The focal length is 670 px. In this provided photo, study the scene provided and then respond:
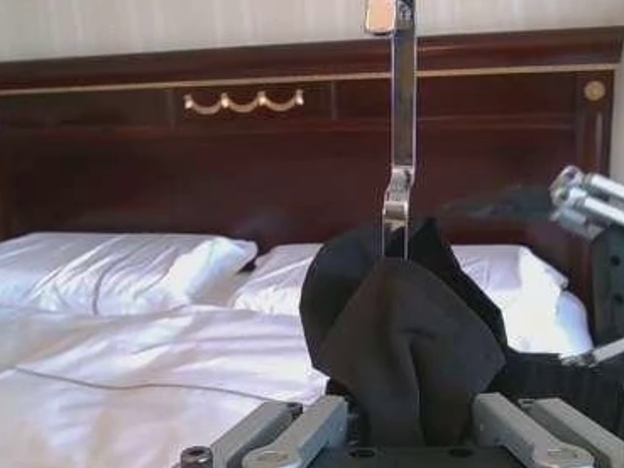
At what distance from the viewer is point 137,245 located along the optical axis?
1.890 m

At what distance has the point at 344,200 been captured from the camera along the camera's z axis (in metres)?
1.835

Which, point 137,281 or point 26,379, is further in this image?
point 137,281

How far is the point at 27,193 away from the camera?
2.173 meters

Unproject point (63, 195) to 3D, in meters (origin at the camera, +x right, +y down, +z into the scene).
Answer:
(-0.771, -0.121, 2.132)

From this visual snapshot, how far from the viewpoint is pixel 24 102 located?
81.47 inches

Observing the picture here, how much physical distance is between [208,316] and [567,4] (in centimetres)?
112.6

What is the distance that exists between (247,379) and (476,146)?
928mm

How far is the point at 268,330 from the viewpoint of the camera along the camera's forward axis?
123.7 cm

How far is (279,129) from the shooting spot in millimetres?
1836

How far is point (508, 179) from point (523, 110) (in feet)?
0.587

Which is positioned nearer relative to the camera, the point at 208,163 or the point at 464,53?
the point at 464,53

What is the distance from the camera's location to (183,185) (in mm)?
1986

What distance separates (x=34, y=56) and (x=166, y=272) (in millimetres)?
902

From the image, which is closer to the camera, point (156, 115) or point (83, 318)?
point (83, 318)

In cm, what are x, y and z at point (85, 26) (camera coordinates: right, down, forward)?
(-66.5, -61.4, 201.1)

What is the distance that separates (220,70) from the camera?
1.837 meters
